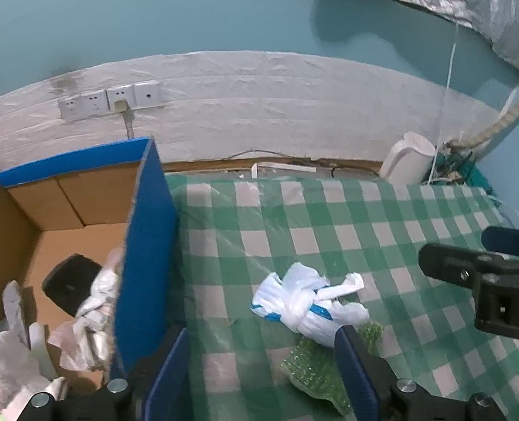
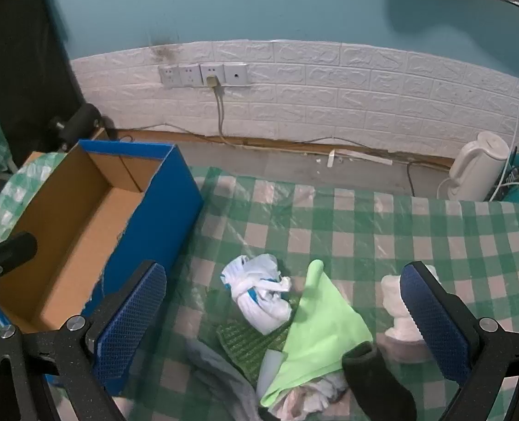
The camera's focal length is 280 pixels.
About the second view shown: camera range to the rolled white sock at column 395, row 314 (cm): 26.7
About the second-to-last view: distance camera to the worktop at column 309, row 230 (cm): 34.3
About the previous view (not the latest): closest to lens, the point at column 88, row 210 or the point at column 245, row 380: point at column 245, row 380
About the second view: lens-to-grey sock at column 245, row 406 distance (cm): 24.3
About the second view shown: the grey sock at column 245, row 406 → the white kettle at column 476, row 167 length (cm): 82.5
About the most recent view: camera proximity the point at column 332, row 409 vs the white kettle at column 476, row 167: point at column 332, row 409
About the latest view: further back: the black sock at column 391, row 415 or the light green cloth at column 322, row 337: light green cloth
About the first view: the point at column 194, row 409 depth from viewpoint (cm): 18.3
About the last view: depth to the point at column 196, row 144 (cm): 110.3
